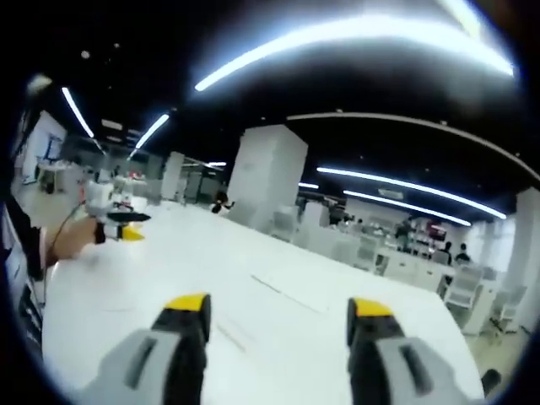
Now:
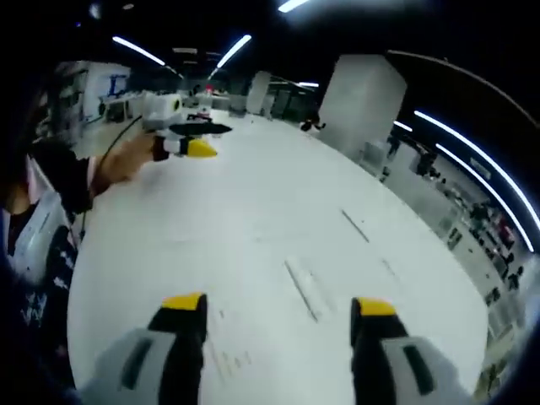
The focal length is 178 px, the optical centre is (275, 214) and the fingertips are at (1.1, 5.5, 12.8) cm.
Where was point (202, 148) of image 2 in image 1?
[133, 233]
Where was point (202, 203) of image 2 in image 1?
[139, 279]
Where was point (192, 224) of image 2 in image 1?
[135, 295]
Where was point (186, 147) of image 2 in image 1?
[121, 232]
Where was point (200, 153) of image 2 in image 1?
[132, 238]
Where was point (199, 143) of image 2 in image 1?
[130, 229]
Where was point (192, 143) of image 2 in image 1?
[125, 229]
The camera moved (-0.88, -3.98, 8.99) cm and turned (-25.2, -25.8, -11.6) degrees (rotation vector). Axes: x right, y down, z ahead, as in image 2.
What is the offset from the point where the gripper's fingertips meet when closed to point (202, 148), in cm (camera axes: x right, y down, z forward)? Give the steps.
In image 1: (133, 233)
Lens distortion: too large to triangulate
Estimated depth ≈ 24.1 cm
Right of the camera ≈ -11.1 cm
Down from the camera ≈ -10.1 cm
From the fingertips = (right, down, depth) - fingertips = (-11.1, -10.1, 24.1) - (1.1, 5.5, 12.8) = (-12.2, -15.6, 11.3) cm
Between the fingers? no
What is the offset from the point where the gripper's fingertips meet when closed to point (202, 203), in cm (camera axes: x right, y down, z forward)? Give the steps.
In image 1: (139, 279)
Lens distortion: too large to triangulate
Estimated depth ≈ 31.1 cm
Right of the camera ≈ -13.7 cm
Down from the camera ≈ -1.9 cm
From the fingertips = (right, down, depth) - fingertips = (-13.7, -1.9, 31.1) - (1.1, 5.5, 12.8) = (-14.8, -7.4, 18.3) cm
Between the fingers? no
